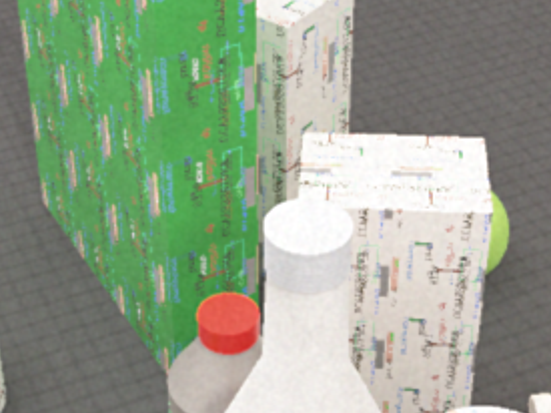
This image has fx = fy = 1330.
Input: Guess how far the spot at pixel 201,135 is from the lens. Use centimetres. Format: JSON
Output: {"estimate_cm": 71.1}
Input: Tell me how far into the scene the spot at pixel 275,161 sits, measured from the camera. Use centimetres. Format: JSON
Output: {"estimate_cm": 82.8}
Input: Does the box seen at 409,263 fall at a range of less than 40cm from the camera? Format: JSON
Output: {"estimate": false}
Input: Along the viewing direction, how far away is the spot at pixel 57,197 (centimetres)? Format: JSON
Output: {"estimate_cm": 92.1}
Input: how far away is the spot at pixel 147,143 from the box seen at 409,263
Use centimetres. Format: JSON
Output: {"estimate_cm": 15.5}
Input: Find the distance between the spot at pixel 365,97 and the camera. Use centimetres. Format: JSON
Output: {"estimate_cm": 107.1}
